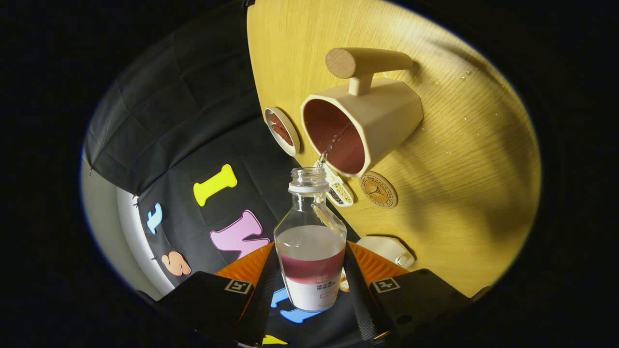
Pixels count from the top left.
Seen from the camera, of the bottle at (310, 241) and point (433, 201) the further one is point (433, 201).
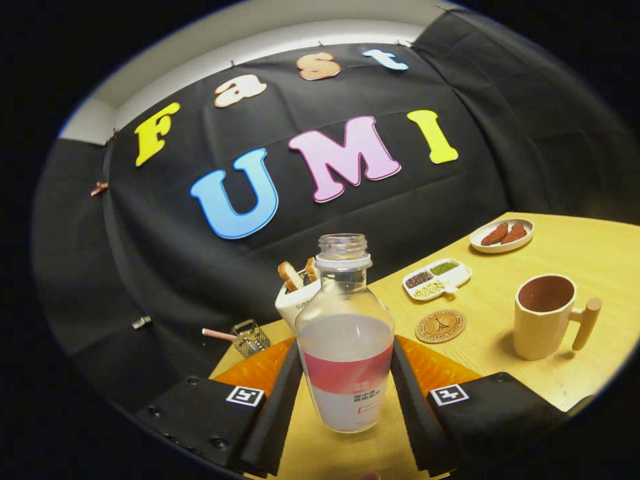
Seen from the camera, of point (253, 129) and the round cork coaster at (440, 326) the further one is point (253, 129).
